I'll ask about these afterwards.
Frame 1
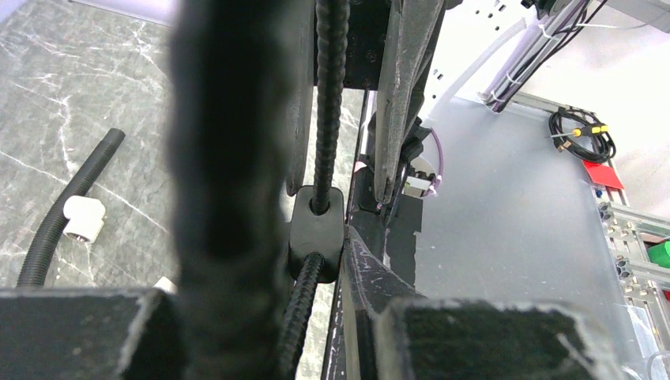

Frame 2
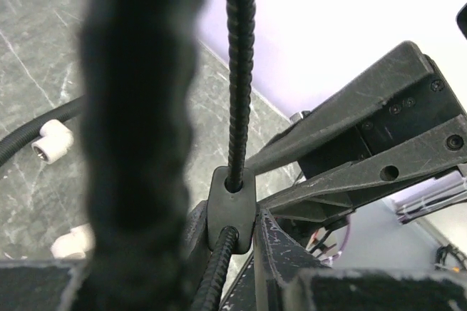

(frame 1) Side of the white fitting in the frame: left.
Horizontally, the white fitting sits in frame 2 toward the left.
